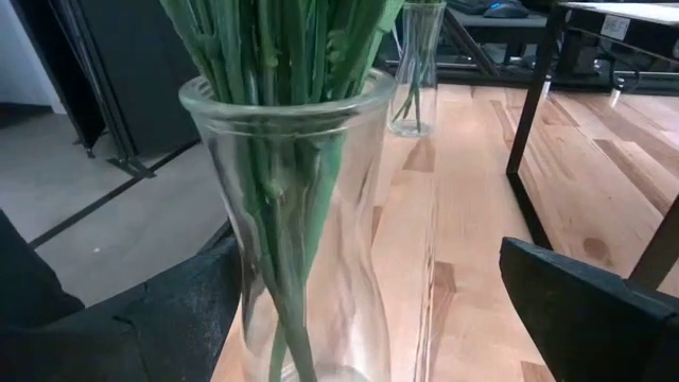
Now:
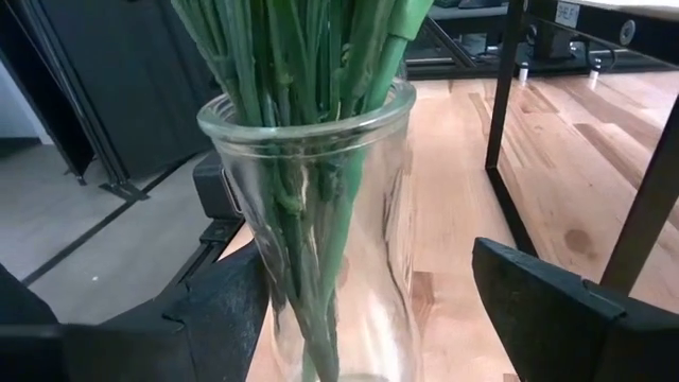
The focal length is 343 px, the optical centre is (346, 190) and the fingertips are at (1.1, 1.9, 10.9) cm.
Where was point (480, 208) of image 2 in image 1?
[500, 209]
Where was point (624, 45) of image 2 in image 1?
[676, 58]
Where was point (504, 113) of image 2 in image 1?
[531, 120]
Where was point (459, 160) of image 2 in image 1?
[480, 163]
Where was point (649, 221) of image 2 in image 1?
[675, 235]
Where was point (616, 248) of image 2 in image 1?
[644, 256]
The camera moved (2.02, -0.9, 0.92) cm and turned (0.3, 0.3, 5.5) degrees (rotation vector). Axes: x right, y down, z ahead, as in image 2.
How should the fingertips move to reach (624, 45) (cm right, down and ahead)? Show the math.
In image 1: (676, 58)
Lens distortion: small
Without the rotation = (676, 58) rotated by (-0.3, -0.3, -5.5) degrees = (658, 30)
Parallax in x = 658 - 624 = 34 px
Pixels from centre = 658 - 346 = 312 px
Depth = (focal length * move right - pixels from centre * move ahead) / parallax = (343 * 2.02 - 312 * 0.92) / 34 = (692.86 - 287.04) / 34 = 405.82 / 34 = 11.9 cm
Right of the camera ≈ 9.8 cm
Down from the camera ≈ -5.1 cm
Offset = (right, down, depth) - fingertips = (9.8, -5.1, 11.9) - (1.1, 1.9, 10.9) = (8.7, -7.0, 1.0) cm
Is that point where the fingertips would close? no
